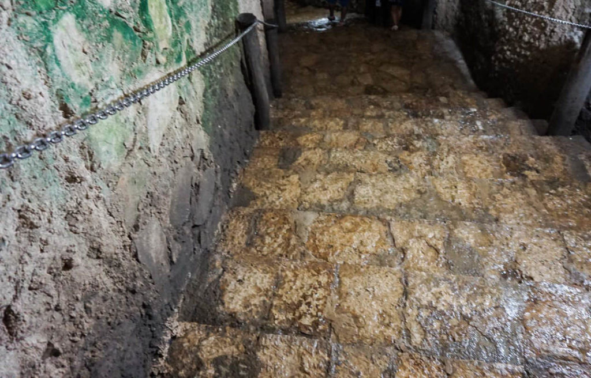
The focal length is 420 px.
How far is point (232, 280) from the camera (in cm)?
195.6
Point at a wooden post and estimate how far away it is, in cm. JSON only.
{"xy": [254, 72], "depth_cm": 283.2}
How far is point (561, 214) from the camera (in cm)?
221.0
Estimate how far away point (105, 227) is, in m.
1.387
